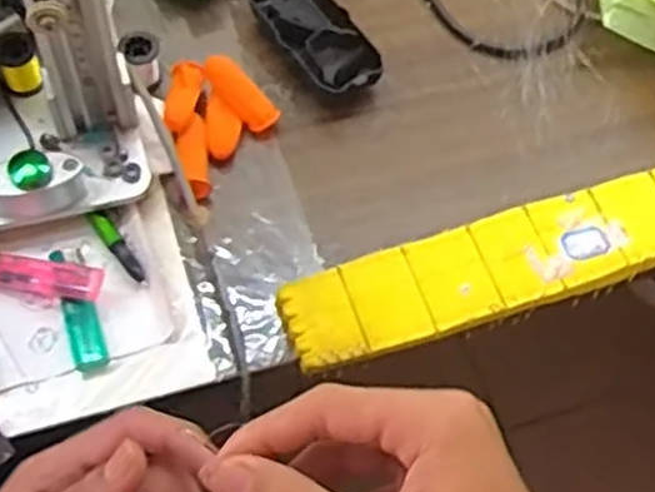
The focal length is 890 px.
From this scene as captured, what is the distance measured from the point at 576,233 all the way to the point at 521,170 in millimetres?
65

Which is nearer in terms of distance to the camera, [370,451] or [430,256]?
[370,451]

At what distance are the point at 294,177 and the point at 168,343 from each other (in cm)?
14.4

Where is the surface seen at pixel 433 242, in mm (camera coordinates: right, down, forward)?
(66, -2, 555)

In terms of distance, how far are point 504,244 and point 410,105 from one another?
130 mm

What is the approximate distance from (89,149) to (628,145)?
1.183 feet

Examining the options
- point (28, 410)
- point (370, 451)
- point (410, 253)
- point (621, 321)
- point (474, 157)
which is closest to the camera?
point (370, 451)

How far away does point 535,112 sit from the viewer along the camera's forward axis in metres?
0.625

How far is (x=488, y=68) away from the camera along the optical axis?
0.642m

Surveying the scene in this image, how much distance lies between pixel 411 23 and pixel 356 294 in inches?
9.28

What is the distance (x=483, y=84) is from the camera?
0.636m

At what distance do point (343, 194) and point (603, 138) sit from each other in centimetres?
18.6

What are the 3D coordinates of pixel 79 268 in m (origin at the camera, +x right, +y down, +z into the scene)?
(-0.149, 0.014, 0.534)

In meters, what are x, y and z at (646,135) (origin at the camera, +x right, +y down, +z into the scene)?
(0.221, -0.076, 0.619)

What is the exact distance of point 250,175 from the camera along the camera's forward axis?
1.961ft

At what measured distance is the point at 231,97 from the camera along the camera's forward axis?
0.598 meters

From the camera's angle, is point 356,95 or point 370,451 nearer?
point 370,451

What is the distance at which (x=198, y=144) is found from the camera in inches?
22.97

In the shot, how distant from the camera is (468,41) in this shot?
0.654 meters

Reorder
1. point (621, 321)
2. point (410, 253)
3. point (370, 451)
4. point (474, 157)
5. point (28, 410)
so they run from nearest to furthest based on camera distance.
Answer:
1. point (370, 451)
2. point (28, 410)
3. point (410, 253)
4. point (474, 157)
5. point (621, 321)

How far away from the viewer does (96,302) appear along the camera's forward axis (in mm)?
533

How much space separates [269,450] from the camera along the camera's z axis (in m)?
0.293

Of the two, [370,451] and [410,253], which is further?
[410,253]
